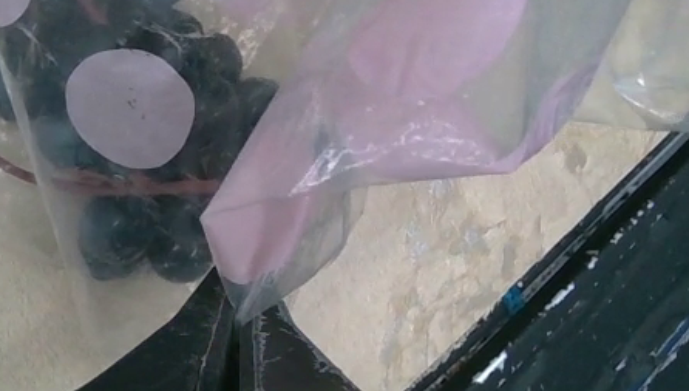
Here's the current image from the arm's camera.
(1) At what distance from the camera does the zip-top bag near [417, 59] appear, in centimetres? A rough figure will do. Write numbers in words.
Solution: thirteen centimetres
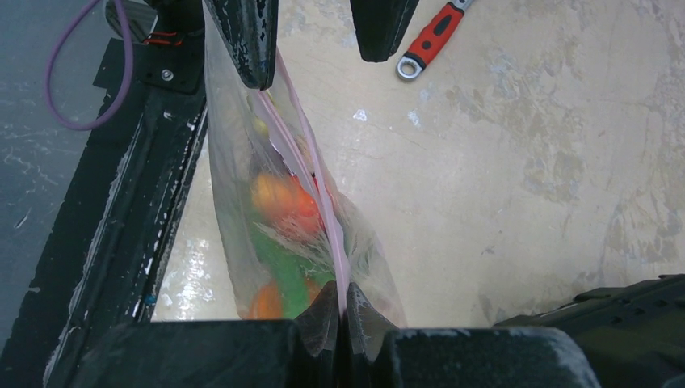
(2) At what distance from the camera does point [427, 192] appear, in centimetres? A rough figure will do. Write numbers in words.
Solution: forty-four centimetres
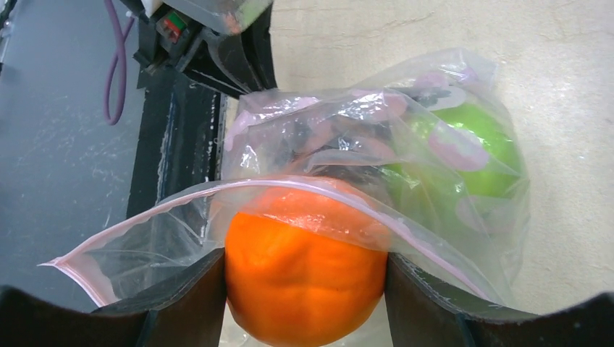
(3) At what distance from the camera does point [13, 243] appear, in centimetres? A rough figure will do. Write numbers in words.
Solution: forty-three centimetres
